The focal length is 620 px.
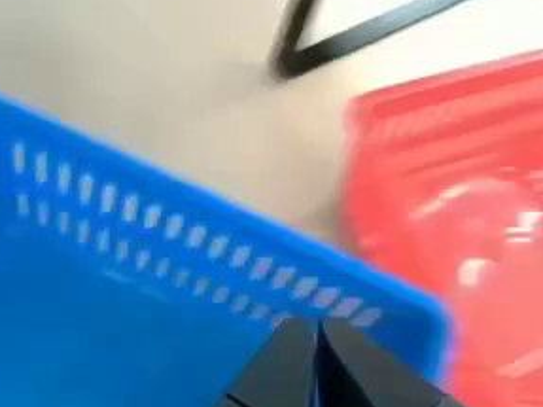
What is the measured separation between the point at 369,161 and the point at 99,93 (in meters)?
0.110

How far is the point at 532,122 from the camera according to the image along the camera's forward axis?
0.842ft

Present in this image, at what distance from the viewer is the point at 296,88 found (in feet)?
0.860

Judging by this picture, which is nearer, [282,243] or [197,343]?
[282,243]

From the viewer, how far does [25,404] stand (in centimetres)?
18.3

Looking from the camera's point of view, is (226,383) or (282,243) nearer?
(282,243)

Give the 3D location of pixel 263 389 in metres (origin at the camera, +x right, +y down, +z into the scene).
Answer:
(-0.001, 0.023, 0.076)

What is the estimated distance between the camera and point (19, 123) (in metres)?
0.161

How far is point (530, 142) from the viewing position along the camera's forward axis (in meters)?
0.266

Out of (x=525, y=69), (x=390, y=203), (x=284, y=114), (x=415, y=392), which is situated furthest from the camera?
(x=284, y=114)

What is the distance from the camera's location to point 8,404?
18.2 centimetres

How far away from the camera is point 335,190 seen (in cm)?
24.5

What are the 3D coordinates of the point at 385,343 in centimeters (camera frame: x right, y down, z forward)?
(3.2, 3.9, 17.1)

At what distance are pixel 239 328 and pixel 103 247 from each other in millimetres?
52

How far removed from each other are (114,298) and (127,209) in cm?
4.0

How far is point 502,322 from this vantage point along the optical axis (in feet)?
0.772

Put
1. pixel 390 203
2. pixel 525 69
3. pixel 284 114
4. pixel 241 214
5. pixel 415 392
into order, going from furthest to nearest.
pixel 284 114 > pixel 525 69 > pixel 390 203 > pixel 241 214 > pixel 415 392

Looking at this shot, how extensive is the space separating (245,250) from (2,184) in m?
0.074

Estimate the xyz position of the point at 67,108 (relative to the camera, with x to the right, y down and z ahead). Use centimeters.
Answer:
(-7.6, -3.5, 23.3)

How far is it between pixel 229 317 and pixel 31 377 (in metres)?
0.064

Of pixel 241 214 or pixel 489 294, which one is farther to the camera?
pixel 489 294

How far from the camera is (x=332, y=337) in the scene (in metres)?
0.095

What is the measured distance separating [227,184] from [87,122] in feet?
0.185
